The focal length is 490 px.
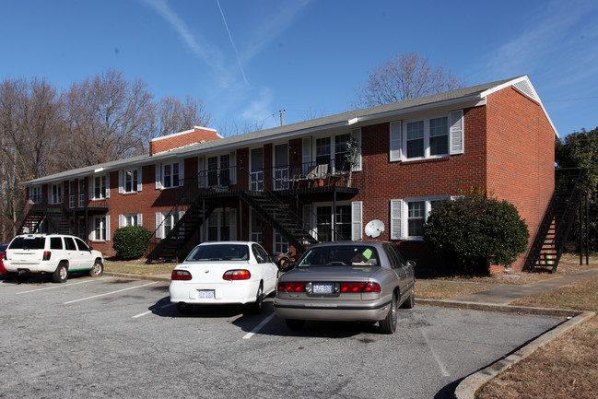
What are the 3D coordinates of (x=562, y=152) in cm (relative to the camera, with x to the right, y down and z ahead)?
(1477, -263, 2762)

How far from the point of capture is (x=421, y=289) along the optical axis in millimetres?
12070

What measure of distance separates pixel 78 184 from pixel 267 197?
21.7 metres

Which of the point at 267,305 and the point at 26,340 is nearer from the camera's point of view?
the point at 26,340

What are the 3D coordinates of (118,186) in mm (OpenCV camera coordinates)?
(-11581, -827, 31609)

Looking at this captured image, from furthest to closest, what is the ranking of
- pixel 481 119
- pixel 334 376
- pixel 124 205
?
pixel 124 205 > pixel 481 119 > pixel 334 376

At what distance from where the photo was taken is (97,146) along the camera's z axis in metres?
49.7

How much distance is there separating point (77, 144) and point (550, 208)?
44.3 metres

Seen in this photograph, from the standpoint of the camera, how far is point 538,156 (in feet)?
65.1

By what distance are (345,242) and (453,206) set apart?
7.11m

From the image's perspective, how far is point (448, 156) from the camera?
1614 centimetres

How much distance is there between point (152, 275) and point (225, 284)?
8304 mm

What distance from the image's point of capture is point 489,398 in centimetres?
458

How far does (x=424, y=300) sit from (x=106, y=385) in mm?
7123

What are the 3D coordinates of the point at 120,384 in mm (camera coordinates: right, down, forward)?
(-1903, 1971, 5246)

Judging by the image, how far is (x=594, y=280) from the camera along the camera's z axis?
13.9m

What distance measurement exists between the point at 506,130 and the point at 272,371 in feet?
46.0

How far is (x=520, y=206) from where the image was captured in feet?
57.9

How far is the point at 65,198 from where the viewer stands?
121ft

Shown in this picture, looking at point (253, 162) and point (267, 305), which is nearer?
point (267, 305)

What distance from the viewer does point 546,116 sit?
2114 cm

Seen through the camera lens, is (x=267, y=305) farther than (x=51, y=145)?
No

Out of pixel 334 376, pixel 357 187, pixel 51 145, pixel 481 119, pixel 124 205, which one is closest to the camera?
pixel 334 376
